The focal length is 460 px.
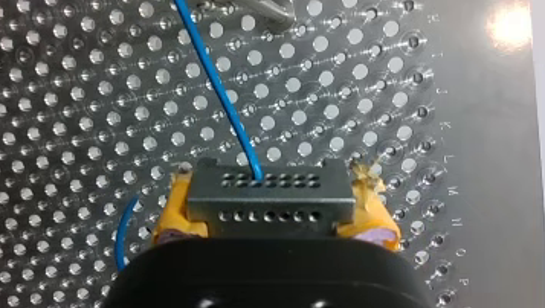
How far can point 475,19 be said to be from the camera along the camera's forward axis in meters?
0.28

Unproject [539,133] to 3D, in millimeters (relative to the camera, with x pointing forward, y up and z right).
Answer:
(289, 13, 167)

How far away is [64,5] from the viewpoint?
29.5 centimetres

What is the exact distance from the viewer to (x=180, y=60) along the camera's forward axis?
0.958ft

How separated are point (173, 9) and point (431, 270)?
24.2cm

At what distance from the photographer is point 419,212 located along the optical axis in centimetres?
30.9

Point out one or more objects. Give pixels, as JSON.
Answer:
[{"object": "connector", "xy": [267, 192]}, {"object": "cable", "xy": [217, 83]}]

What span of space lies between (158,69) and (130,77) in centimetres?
1.9

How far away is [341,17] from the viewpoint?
0.28 m

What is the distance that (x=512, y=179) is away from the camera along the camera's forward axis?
295 mm

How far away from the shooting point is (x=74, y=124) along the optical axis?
1.018 feet

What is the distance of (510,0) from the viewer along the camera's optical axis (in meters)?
0.28

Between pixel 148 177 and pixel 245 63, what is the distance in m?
0.10

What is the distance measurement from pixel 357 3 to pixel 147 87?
0.466ft

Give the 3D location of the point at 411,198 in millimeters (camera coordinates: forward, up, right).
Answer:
(308, -30, 93)
